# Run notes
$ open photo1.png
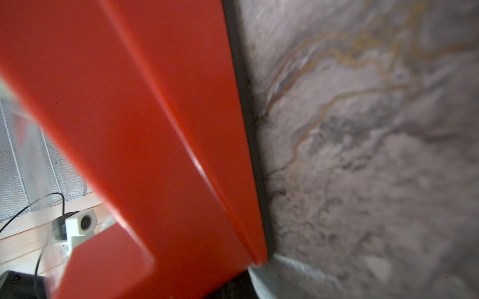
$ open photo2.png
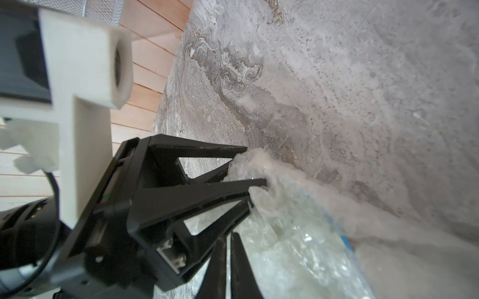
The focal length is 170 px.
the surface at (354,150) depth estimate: 12cm
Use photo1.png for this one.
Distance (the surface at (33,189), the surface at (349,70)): 79cm
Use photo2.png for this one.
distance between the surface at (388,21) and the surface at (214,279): 19cm
